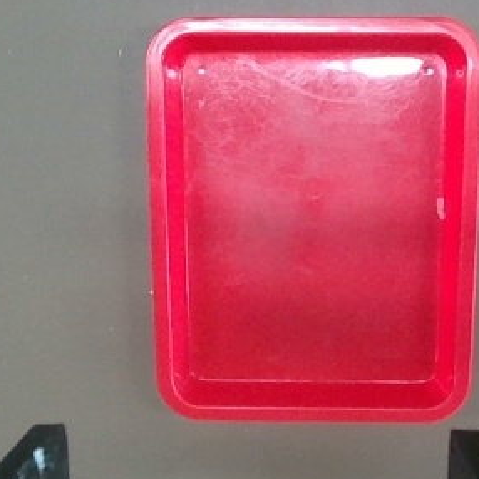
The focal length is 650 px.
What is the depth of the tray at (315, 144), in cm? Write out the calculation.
Real size ≈ 33.1 cm
Edge pixels: (314, 19), (314, 419)
Size in the image = 419 - 19 = 400 px
Depth = focal length × real size / size in the image = 650 × 33.1 / 400 = 53.8 cm
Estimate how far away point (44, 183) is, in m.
0.556
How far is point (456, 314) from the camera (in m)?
0.544
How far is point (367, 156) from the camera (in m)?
0.547
